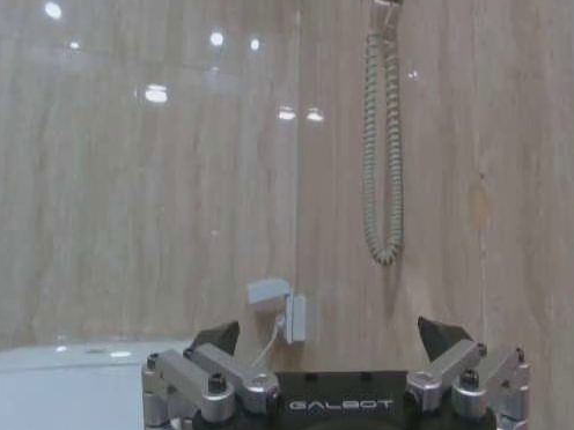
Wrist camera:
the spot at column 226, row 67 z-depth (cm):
115.7
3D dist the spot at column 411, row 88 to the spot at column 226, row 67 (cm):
79.2
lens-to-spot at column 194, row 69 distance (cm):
113.7
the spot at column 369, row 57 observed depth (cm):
63.5
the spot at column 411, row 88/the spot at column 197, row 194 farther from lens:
spot at column 197, row 194
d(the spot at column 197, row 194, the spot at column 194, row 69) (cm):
28.5
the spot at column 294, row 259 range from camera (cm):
112.6
